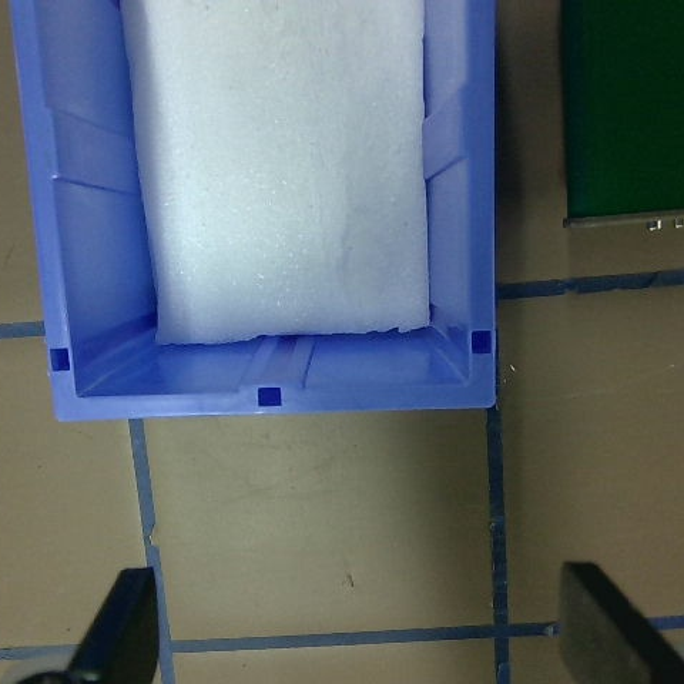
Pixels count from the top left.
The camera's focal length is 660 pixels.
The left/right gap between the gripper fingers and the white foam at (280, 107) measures 0.027 metres to the left.
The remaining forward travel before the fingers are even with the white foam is 0.238 metres.
